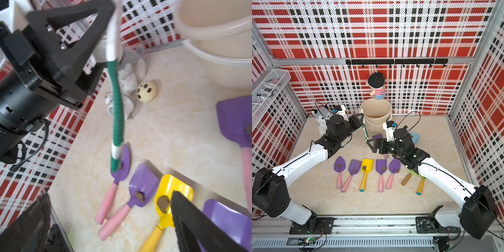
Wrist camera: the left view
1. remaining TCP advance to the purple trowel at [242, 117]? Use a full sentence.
The axial distance from the jaws to the purple trowel at [242, 117] is 0.196 metres.
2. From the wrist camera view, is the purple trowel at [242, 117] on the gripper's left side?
nope
